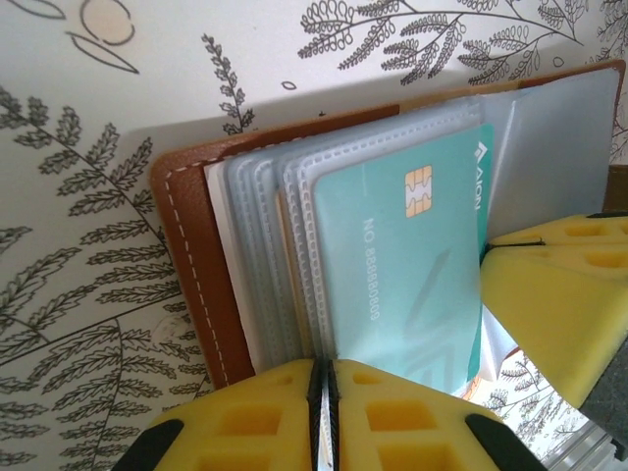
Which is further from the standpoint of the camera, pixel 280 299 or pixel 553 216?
pixel 553 216

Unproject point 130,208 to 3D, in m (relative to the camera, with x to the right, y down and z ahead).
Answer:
(-0.034, -0.005, 0.070)

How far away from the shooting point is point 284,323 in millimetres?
83

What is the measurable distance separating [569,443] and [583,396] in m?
0.23

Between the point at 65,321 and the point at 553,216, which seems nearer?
the point at 65,321

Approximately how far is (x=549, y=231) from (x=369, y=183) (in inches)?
2.67

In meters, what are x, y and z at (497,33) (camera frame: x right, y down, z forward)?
(0.051, -0.057, 0.107)

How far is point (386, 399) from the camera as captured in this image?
0.07 metres

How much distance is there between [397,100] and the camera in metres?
0.10

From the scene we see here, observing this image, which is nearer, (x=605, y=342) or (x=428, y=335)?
(x=605, y=342)

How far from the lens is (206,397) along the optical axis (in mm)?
70

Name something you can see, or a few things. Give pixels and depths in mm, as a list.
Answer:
- teal credit card [392, 265]: 89 mm

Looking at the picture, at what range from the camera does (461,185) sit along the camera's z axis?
0.09 metres

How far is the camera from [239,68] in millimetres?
73

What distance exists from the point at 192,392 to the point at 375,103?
0.08 metres

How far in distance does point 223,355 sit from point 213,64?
0.195 ft

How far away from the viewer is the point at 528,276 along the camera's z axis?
0.319 feet

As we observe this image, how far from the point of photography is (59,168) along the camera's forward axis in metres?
0.06
